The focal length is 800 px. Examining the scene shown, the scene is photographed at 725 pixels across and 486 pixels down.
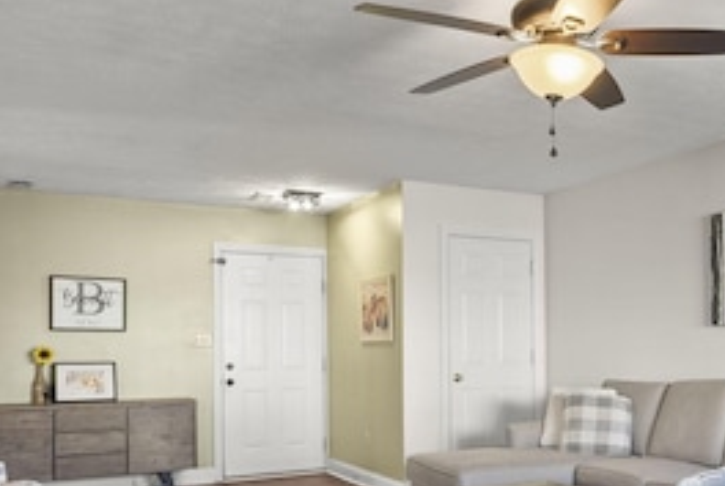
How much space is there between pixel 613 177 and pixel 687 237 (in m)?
0.91

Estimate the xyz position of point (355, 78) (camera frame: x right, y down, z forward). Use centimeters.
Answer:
(0, -72, 379)

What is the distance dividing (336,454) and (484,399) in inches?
69.2

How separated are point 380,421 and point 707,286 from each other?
2759mm

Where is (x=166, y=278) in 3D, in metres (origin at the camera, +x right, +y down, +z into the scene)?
(-1.53, 0.33, 7.11)

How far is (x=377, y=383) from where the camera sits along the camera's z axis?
6.28 m

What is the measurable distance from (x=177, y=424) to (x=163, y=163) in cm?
207

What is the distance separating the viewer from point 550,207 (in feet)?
20.4

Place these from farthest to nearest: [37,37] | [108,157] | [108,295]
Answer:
[108,295]
[108,157]
[37,37]

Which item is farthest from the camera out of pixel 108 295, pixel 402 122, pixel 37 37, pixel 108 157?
pixel 108 295

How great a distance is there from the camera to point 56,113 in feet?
15.3

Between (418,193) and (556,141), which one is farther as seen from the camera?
(418,193)

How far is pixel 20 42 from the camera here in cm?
365

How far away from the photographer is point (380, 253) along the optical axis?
20.8 feet

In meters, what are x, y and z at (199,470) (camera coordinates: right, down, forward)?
(-1.30, 1.91, 6.92)

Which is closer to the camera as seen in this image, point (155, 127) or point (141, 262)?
point (155, 127)

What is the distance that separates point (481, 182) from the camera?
5900 mm

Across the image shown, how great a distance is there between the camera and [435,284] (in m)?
5.87

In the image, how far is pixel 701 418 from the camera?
416 cm

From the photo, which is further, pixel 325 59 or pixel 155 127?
pixel 155 127

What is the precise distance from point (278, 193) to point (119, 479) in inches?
102

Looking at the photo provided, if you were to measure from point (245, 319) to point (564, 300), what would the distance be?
2.83 m

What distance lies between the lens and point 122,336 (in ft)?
22.9
